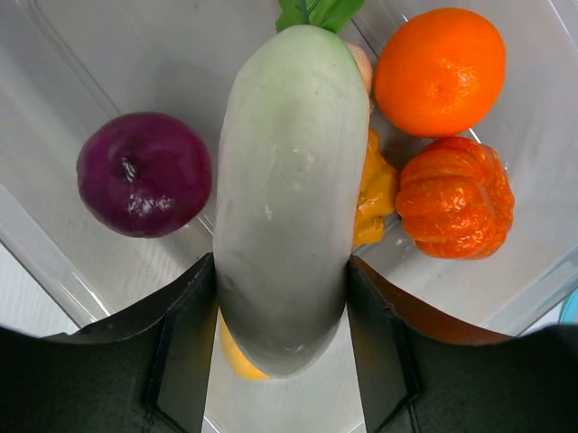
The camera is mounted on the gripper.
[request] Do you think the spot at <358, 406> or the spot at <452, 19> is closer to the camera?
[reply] the spot at <452, 19>
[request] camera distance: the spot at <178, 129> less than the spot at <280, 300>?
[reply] no
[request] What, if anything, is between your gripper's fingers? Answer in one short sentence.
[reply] A pale green-white, elongated vegetable that looks like a radish is between the fingers.
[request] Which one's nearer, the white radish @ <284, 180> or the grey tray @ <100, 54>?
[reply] the white radish
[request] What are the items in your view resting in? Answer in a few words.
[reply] A clear or greyish plastic bin
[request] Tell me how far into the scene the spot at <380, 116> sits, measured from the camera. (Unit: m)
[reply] approximately 0.270m
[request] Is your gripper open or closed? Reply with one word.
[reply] Open
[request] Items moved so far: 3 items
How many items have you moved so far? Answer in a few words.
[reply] 3 items
